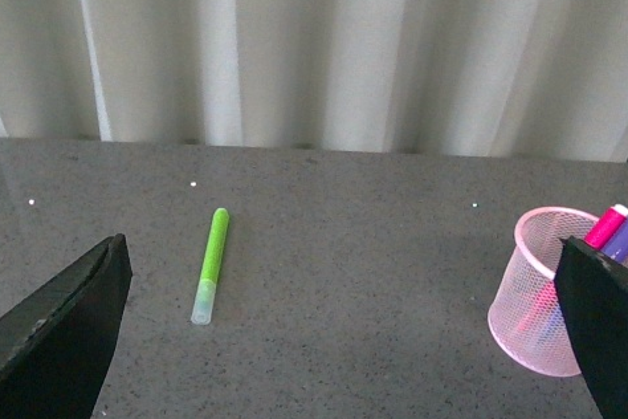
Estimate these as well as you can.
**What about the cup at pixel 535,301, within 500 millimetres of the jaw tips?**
Yep

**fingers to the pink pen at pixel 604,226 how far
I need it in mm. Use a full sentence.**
The straight-line distance between the gripper tips and the pink pen at pixel 604,226 is 320 millimetres.

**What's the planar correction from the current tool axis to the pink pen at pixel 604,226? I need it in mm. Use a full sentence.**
The in-plane displacement from the gripper axis to the pink pen at pixel 604,226 amounts to 201 millimetres right and 151 millimetres down.

